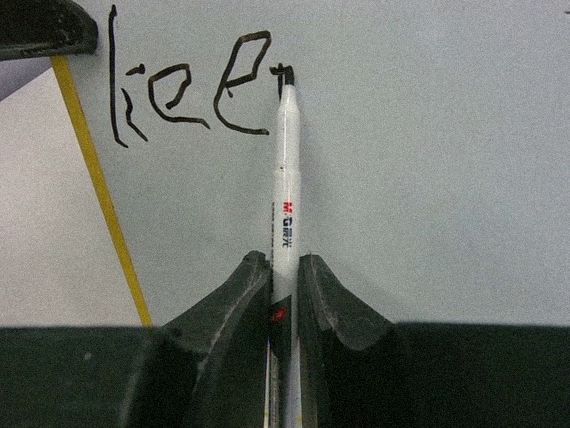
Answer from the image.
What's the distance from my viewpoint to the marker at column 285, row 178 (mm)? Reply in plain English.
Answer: Its depth is about 126mm.
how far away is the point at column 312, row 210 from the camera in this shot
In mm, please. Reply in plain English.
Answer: That's 167mm.
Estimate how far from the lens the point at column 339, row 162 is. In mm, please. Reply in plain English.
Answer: The depth is 153mm.
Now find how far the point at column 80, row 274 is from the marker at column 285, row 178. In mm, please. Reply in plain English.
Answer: The distance is about 293mm.
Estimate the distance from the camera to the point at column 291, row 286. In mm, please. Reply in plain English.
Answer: About 128mm.
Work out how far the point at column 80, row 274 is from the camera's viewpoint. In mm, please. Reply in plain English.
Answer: The camera is 346mm from the point at column 80, row 274.
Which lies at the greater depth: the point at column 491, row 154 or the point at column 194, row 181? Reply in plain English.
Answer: I think the point at column 194, row 181.
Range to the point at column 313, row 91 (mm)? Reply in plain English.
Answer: That's 138mm.
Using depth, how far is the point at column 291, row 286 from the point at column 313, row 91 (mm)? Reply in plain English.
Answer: Best guess: 69mm.
